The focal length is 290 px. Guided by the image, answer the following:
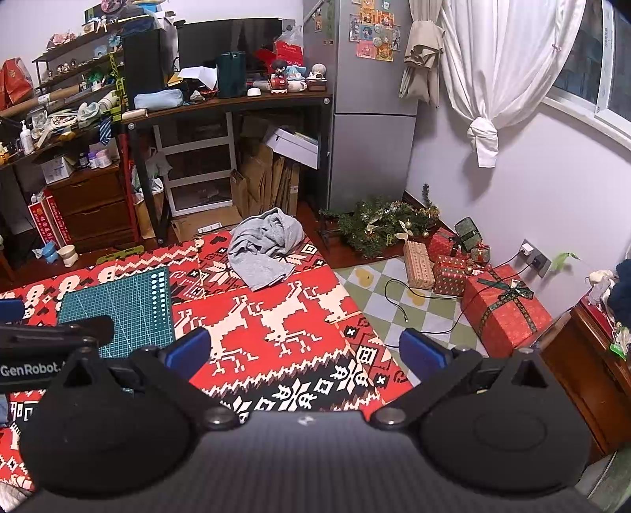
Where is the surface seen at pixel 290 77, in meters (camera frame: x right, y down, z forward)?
(-0.071, -0.899, 1.262)

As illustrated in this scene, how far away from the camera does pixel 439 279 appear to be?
4.101 feet

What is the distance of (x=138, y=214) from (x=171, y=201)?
0.879ft

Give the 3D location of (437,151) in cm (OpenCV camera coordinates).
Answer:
(75.4, -60.6, 145.6)

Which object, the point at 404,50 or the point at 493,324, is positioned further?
the point at 404,50

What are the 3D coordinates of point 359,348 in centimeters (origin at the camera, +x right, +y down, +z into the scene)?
(10.4, 16.9, 52.9)

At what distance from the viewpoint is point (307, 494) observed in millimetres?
35

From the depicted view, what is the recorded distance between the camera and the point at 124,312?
57.0 centimetres

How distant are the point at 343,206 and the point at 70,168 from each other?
5.553ft

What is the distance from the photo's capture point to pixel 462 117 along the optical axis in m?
1.14

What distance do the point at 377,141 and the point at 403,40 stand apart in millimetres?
611

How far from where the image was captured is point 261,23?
132.9 cm

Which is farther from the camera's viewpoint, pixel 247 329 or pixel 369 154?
pixel 369 154

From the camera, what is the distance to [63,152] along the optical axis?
117.3 cm

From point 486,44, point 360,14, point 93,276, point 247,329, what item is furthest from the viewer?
point 360,14

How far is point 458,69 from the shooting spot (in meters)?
1.03

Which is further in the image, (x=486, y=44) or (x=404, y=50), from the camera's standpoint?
(x=404, y=50)

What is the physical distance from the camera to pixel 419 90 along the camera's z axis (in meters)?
1.23

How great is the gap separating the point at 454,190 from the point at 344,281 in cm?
79.6

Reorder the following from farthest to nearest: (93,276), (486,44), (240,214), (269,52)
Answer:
(240,214) → (269,52) → (486,44) → (93,276)

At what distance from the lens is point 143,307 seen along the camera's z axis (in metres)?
0.58

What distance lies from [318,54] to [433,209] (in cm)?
112.6

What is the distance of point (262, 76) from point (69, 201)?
4.433 feet
